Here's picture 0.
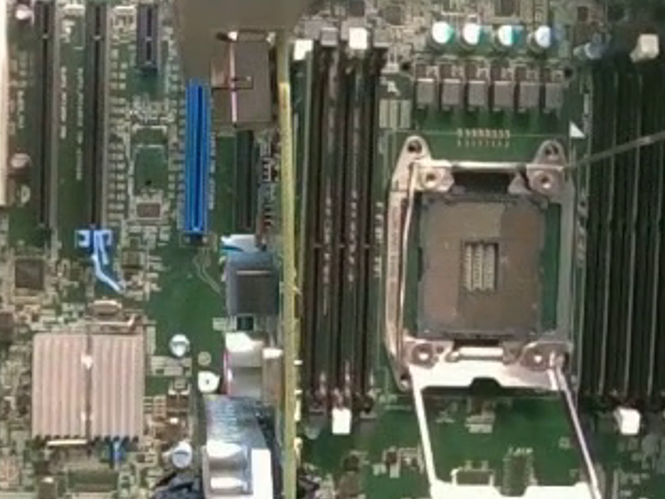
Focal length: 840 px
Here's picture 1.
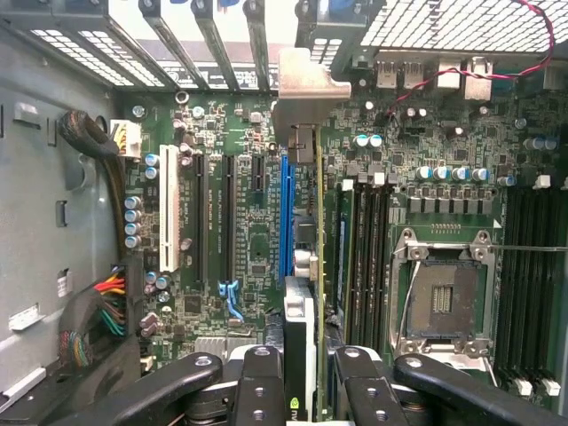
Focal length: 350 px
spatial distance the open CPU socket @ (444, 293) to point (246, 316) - 5.8 inches.
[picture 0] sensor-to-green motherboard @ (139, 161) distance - 13.1 inches.
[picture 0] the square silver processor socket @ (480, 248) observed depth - 13.9 inches.
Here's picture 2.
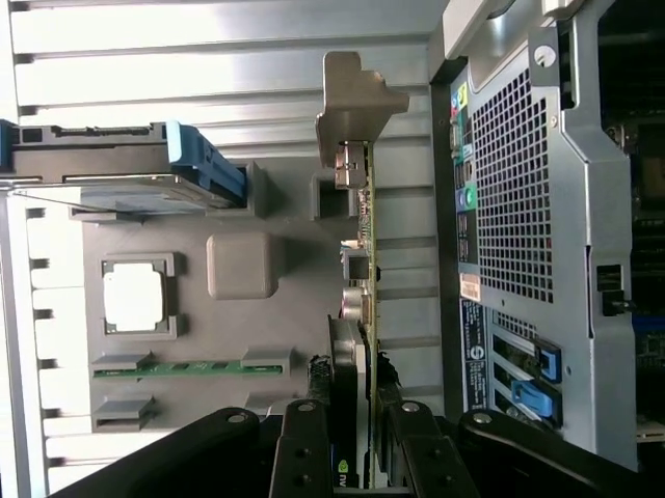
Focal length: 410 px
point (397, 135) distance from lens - 12.6 inches.
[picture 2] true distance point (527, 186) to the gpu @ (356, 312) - 4.4 inches.
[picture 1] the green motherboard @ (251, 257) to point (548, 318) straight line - 8.8 inches.
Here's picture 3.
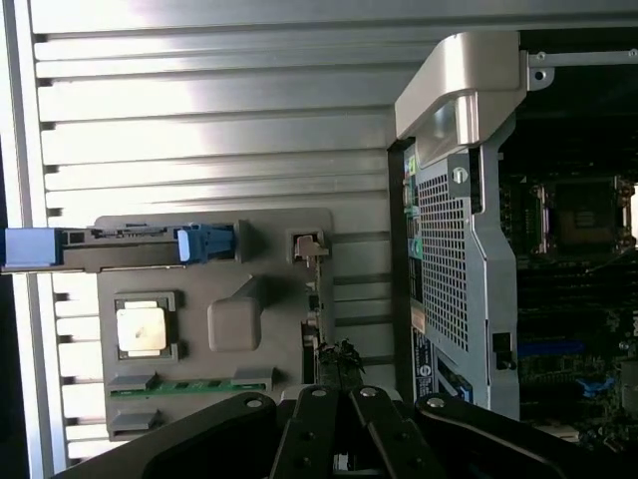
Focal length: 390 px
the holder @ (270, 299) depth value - 14.5 inches.
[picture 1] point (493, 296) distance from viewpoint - 10.1 inches.
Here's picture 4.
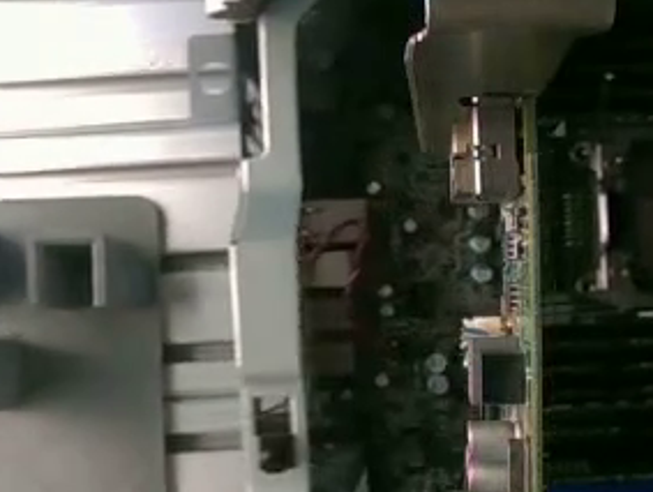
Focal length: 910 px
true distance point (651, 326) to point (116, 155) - 9.7 inches.
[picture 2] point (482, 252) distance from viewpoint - 10.3 inches.
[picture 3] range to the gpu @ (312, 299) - 11.7 inches.
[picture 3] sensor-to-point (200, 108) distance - 14.3 inches.
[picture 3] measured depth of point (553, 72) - 8.1 inches.
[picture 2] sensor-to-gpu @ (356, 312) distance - 6.1 inches.
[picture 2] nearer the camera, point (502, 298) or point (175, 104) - Point (502, 298).
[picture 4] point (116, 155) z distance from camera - 16.6 inches.
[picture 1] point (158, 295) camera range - 9.9 inches.
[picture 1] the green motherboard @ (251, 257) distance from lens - 9.9 inches.
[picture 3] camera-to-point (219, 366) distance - 14.5 inches.
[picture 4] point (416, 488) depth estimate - 14.8 inches.
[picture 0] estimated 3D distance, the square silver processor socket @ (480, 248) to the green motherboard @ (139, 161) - 5.6 inches.
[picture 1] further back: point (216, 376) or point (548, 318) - Point (548, 318).
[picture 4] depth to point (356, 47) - 15.5 inches.
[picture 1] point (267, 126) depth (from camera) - 9.7 inches.
